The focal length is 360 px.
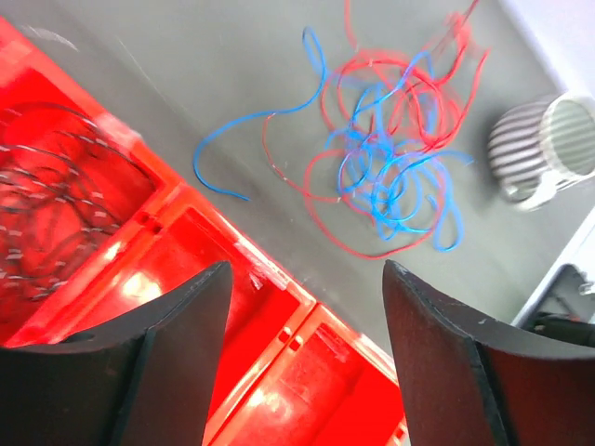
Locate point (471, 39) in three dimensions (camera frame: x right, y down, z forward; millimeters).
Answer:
(198, -216, 421)

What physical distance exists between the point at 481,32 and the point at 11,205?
1.653 ft

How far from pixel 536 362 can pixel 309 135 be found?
0.319 metres

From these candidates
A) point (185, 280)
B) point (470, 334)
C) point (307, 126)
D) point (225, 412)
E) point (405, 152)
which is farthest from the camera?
point (405, 152)

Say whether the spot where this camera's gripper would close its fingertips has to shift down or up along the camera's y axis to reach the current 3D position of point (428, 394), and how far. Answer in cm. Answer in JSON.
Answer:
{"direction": "down", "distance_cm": 2.5}

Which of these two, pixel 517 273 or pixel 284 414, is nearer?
pixel 284 414

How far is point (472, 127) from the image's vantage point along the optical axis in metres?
0.412

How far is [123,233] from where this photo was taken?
222 mm

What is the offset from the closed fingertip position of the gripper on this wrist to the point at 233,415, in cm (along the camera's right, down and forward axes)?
(-4.5, 10.6, 8.5)

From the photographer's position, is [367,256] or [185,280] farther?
[367,256]

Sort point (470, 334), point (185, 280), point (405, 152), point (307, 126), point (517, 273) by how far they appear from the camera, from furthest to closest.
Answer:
point (517, 273) > point (405, 152) > point (307, 126) > point (185, 280) > point (470, 334)

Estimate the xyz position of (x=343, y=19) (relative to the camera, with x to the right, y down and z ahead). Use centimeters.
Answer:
(4.2, -20.9, 37.0)

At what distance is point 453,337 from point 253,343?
0.219m

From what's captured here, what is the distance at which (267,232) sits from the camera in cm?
33.0

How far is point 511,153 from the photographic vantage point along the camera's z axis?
1.227 ft

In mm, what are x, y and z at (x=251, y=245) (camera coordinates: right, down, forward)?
(-34, 15, 245)

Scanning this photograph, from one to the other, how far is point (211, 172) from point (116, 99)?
9.6 centimetres

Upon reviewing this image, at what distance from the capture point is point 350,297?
35.2cm

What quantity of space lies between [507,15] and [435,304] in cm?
49.3

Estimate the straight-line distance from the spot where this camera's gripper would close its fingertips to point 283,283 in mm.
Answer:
103

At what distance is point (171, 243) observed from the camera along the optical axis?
30.2cm

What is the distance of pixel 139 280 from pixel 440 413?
265 mm

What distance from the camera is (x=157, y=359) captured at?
0.258ft

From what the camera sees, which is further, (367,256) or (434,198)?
(434,198)

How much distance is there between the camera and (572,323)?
0.395 m

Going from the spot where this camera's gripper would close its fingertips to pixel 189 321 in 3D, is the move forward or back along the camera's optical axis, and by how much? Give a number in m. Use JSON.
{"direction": "back", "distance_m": 0.050}

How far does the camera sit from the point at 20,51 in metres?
0.211
